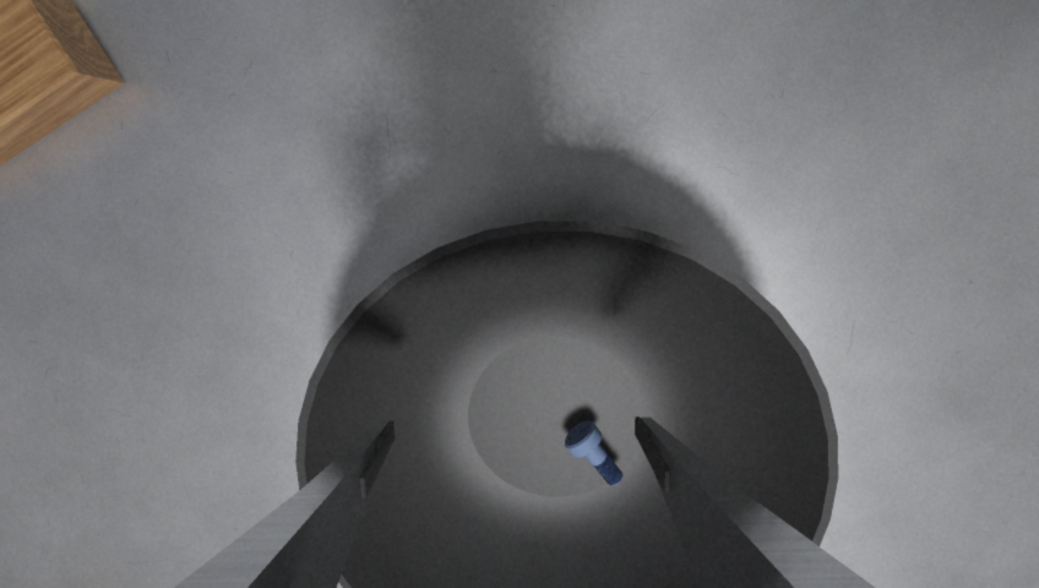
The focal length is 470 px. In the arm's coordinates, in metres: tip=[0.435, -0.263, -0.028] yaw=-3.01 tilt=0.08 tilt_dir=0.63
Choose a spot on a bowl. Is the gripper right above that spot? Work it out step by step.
Bowl: at (545, 366)
Going straight down, the gripper lands at: (522, 360)
Gap right in the picture: about 0.010 m
Gap up in the picture: about -0.003 m
Picture right, in the arm's axes = (cos(yaw), sin(yaw)) = (cos(-3.01), sin(-3.01)) = (-0.991, -0.131)
Picture up, in the arm's axes = (-sin(yaw), cos(yaw)) = (0.131, -0.991)
Move = gap right * picture right + gap up * picture up = 0.010 * (-0.991, -0.131) + (-0.003) * (0.131, -0.991) = (-0.010, 0.002) m
Target = tip + move = (0.435, -0.263) + (-0.010, 0.002) = (0.425, -0.261) m
Distance to move = sqrt((-0.010)^2 + 0.002^2) = 0.010 m
Lined up (within 0.02 m)? 0.010 < 0.02, so yes
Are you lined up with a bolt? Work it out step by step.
Bolt: at (588, 446)
Going straight down, the gripper lands at: (522, 360)
Gap right in the picture: about 0.026 m
Gap up in the picture: about -0.031 m
Picture right, in the arm's axes = (cos(yaw), sin(yaw)) = (cos(-3.01), sin(-3.01)) = (-0.991, -0.131)
Picture up, in the arm's axes = (-sin(yaw), cos(yaw)) = (0.131, -0.991)
Move = gap right * picture right + gap up * picture up = 0.026 * (-0.991, -0.131) + (-0.031) * (0.131, -0.991) = (-0.030, 0.027) m
Target = tip + move = (0.435, -0.263) + (-0.030, 0.027) = (0.405, -0.236) m
Distance to move = sqrt((-0.030)^2 + 0.027^2) = 0.040 m
Lined up (within 0.02 m)? 0.040 >= 0.02, so no
